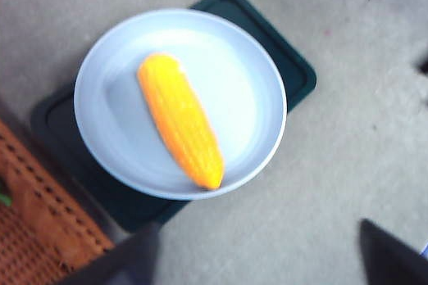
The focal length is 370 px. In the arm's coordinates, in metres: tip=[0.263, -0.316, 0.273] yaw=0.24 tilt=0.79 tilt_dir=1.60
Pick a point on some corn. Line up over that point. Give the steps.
Corn: at (181, 121)
Spot straight below the gripper: (206, 276)
Error right in the picture: about -0.034 m
Error up in the picture: about 0.134 m
Picture right, in the arm's axes = (cos(yaw), sin(yaw)) = (cos(0.24), sin(0.24)) = (0.971, 0.238)
Picture up, in the arm's axes = (-sin(yaw), cos(yaw)) = (-0.238, 0.971)
Move = error right * picture right + error up * picture up = -0.034 * (0.971, 0.238) + 0.134 * (-0.238, 0.971) = (-0.065, 0.122) m
Goal = tip + move = (0.263, -0.316) + (-0.065, 0.122) = (0.198, -0.194) m
Distance to move = sqrt((-0.065)^2 + 0.122^2) = 0.138 m
Lined up already (within 0.02 m)? 0.138 >= 0.02, so no
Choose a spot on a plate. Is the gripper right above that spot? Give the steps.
Plate: at (247, 76)
Spot straight below the gripper: (206, 276)
Error right in the picture: about 0.032 m
Error up in the picture: about 0.208 m
Picture right, in the arm's axes = (cos(yaw), sin(yaw)) = (cos(0.24), sin(0.24)) = (0.971, 0.238)
Picture up, in the arm's axes = (-sin(yaw), cos(yaw)) = (-0.238, 0.971)
Move = error right * picture right + error up * picture up = 0.032 * (0.971, 0.238) + 0.208 * (-0.238, 0.971) = (-0.018, 0.210) m
Goal = tip + move = (0.263, -0.316) + (-0.018, 0.210) = (0.245, -0.106) m
Distance to move = sqrt((-0.018)^2 + 0.210^2) = 0.211 m
Lined up (within 0.02 m)? 0.211 >= 0.02, so no
